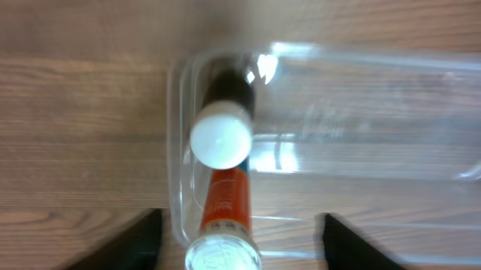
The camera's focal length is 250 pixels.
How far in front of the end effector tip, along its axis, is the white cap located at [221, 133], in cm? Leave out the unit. 3.0
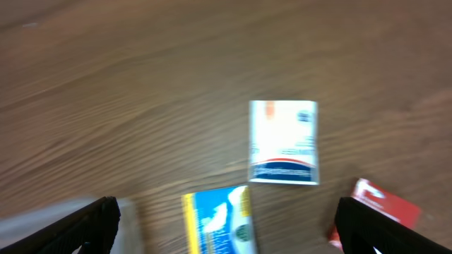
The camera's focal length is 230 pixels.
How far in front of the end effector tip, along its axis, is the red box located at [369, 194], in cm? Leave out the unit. 14.1
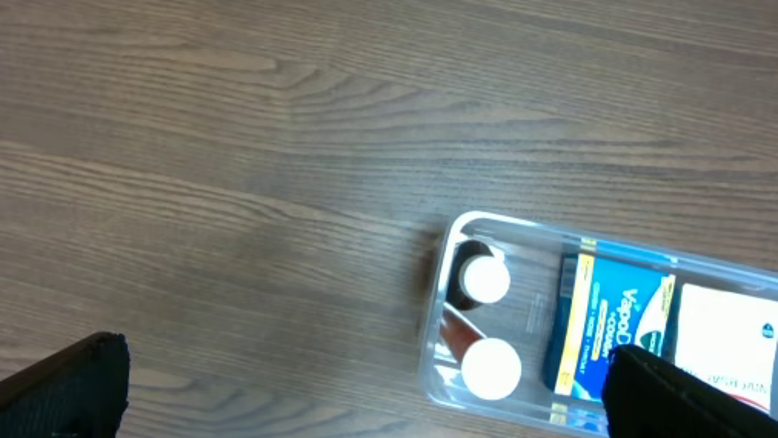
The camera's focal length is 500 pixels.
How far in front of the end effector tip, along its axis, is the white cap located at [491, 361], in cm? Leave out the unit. 14.3
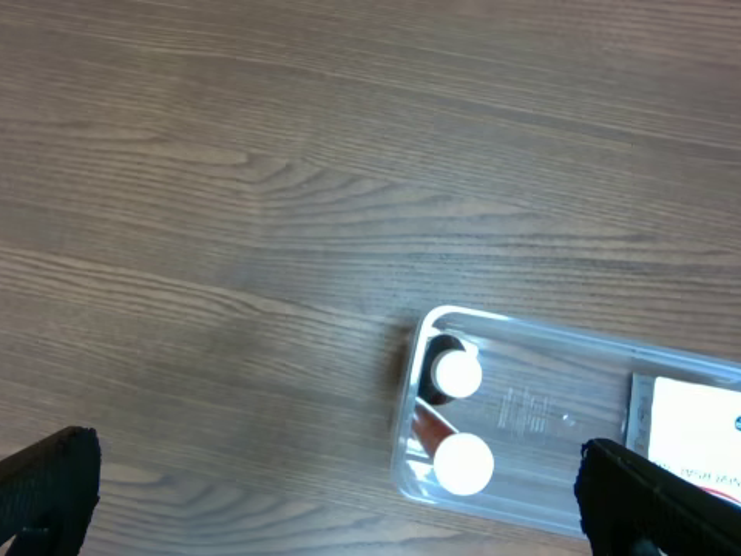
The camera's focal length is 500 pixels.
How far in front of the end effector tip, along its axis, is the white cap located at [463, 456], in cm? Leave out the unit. 14.3
